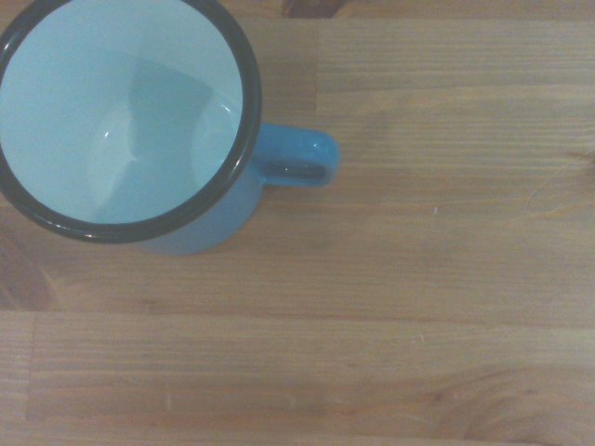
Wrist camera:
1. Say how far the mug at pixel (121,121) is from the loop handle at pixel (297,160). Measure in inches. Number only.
3.6
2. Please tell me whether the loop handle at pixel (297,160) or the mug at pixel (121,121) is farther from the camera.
mug
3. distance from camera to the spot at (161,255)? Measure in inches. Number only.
9.8
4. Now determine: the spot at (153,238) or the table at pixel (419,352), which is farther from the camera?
table at pixel (419,352)
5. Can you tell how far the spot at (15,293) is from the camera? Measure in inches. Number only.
9.8
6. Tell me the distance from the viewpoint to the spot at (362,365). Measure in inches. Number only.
9.4
